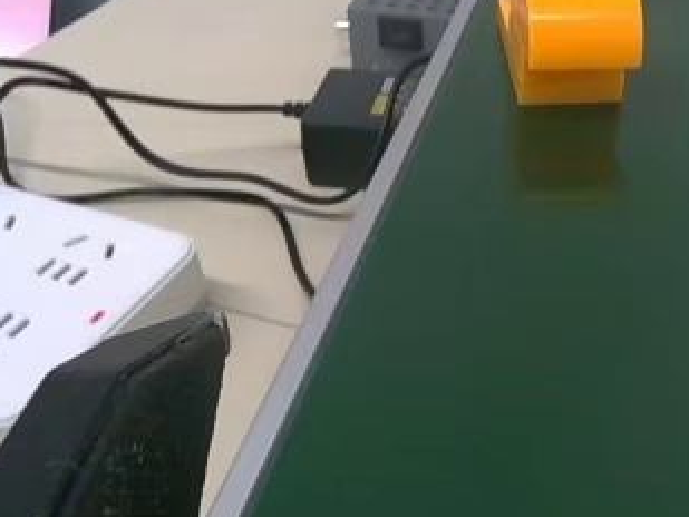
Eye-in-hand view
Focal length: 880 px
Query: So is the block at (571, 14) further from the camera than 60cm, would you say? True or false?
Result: false
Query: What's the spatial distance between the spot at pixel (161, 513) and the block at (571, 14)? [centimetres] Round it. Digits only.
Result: 20
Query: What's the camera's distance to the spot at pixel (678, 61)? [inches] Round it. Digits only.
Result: 11
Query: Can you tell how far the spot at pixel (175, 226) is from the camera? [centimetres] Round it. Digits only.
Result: 35
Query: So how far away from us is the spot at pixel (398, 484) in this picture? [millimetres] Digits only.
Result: 160
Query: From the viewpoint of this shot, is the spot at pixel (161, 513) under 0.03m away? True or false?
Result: false
